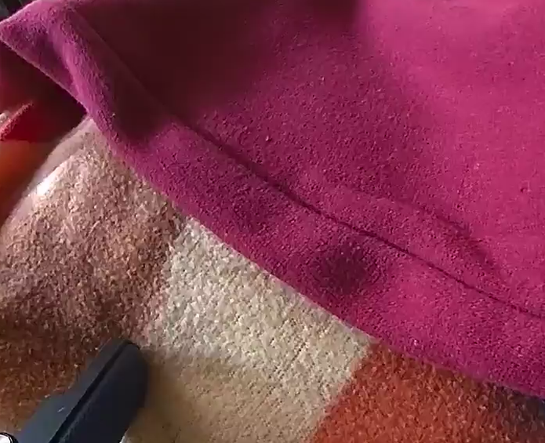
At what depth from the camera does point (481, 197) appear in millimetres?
96

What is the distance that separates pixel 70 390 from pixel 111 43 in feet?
0.322

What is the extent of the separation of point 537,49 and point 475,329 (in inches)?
2.49

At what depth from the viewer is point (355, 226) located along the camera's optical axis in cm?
10.5

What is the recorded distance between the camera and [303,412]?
0.096 meters

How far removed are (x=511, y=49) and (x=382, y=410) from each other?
0.088 meters

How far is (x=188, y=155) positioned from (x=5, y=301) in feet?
0.215

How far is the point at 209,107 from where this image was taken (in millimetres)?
131

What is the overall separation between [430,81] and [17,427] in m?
0.140

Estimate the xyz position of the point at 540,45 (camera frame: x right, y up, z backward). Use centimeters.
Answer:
(5.9, 4.0, -9.1)

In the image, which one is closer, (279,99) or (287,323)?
(287,323)

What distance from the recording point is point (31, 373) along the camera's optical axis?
0.107m

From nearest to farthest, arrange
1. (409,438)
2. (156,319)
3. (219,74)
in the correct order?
(409,438), (156,319), (219,74)

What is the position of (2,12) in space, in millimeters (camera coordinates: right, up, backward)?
(-1232, 902, -1768)

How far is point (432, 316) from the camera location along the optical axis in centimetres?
9.0

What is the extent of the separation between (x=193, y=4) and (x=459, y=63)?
87 mm

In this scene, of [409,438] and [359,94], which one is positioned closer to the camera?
[409,438]

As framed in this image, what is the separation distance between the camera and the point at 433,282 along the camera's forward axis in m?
0.091

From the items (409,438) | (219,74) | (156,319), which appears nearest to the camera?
(409,438)

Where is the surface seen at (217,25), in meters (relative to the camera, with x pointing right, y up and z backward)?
(-0.019, 0.062, -0.146)

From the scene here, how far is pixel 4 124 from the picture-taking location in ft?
0.548

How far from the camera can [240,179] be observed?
0.117m

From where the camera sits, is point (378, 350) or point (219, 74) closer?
point (378, 350)
